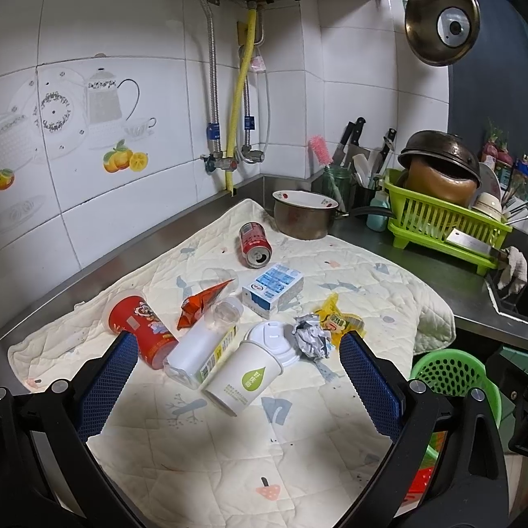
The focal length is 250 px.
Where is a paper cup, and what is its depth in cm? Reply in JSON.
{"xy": [249, 376], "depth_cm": 27.2}
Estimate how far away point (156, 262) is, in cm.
49.4
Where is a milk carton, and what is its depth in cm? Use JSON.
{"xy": [273, 288], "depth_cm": 43.1}
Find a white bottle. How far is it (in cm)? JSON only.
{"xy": [196, 353], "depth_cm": 33.5}
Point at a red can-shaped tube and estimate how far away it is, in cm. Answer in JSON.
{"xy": [139, 325], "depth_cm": 33.3}
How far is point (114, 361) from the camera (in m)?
0.09
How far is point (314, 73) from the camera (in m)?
0.62
